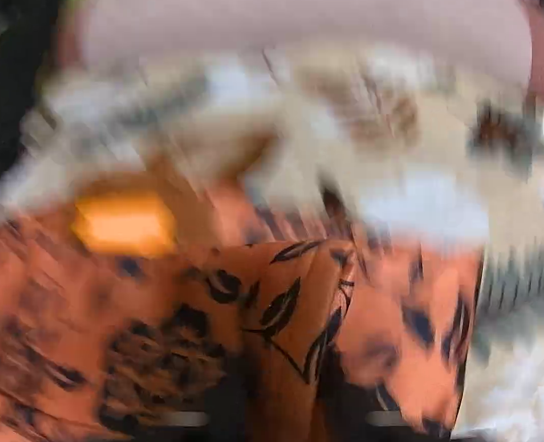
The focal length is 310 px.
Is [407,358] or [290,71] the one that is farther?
[290,71]

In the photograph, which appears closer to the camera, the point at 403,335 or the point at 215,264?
the point at 403,335

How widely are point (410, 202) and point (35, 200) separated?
1.066ft

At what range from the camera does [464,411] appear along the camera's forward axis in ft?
0.374

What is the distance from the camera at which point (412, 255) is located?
153 mm

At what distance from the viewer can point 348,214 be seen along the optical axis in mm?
196

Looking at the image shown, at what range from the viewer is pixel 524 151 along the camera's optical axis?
0.755 ft

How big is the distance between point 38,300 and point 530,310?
314mm

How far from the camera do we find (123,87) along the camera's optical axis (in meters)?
0.314

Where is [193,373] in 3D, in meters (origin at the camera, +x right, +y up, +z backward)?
(-0.036, -0.066, -0.123)

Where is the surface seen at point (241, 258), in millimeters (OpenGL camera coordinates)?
(-15, -18, -149)

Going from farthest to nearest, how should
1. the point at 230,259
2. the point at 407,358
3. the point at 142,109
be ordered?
the point at 142,109 > the point at 230,259 > the point at 407,358

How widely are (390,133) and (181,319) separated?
216mm

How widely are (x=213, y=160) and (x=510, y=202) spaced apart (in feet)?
0.772

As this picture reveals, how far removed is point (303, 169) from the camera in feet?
0.730

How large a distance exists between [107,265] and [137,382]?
74mm

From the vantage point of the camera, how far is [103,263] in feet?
0.547

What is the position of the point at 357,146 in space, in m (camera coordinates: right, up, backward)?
(0.067, 0.061, -0.236)

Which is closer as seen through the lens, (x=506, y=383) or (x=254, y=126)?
(x=506, y=383)

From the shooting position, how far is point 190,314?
140 mm

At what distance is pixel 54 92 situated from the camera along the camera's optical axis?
331 millimetres

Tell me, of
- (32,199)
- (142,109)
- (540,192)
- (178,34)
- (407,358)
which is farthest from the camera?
(178,34)

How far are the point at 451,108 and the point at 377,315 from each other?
0.256 m
